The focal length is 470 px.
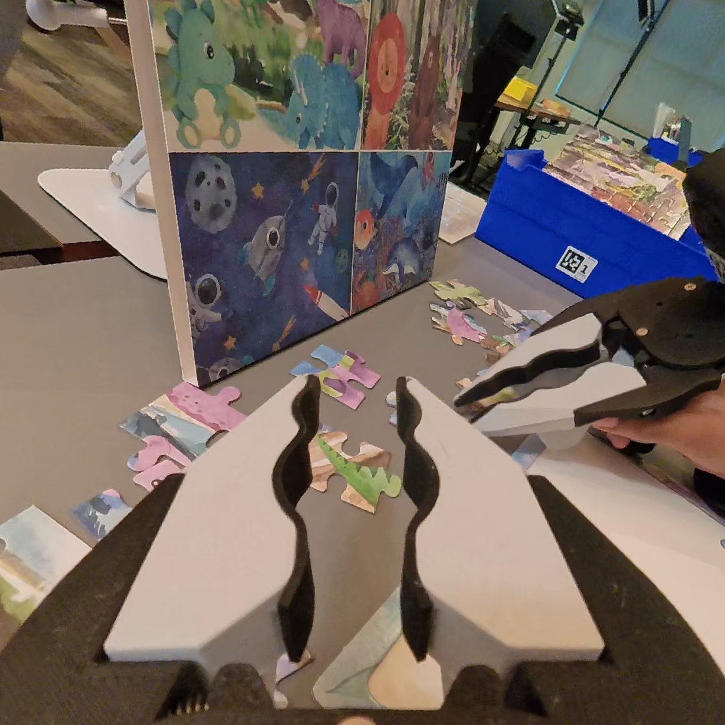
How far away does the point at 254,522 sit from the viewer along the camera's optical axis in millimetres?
80

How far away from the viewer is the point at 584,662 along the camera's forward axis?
2.24 inches

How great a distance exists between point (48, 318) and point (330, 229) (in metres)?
0.171

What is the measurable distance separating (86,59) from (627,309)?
4.022 metres

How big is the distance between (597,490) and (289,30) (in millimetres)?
310

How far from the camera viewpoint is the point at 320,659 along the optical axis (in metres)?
0.158

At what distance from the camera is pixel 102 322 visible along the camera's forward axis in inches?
10.68

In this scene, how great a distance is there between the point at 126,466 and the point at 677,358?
0.923 ft

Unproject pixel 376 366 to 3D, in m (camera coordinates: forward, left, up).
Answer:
(0.328, -0.010, -0.007)

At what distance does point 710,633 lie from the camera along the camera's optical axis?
0.226 meters

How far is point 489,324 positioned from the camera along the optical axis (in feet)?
1.473

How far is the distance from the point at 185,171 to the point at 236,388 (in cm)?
10.8

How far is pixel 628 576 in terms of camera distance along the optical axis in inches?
2.73

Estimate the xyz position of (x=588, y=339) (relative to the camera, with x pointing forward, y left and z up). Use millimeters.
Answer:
(289, -139, 10)

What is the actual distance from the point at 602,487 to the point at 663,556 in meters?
0.053

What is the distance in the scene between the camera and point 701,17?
538.8 cm

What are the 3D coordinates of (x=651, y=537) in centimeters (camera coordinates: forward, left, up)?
(27.6, -18.1, -11.2)

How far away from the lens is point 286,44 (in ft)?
0.810

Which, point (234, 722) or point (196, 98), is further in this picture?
point (196, 98)
